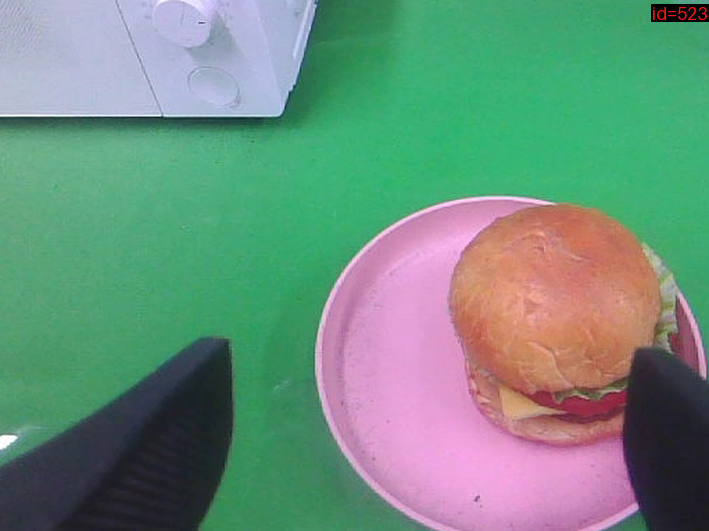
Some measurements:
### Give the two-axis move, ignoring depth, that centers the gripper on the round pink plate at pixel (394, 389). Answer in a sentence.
Shift 1.8 centimeters left and 15.8 centimeters down.

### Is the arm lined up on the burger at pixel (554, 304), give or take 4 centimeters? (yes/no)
no

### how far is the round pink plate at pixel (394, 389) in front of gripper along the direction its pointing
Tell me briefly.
Estimated 22.2 centimeters.

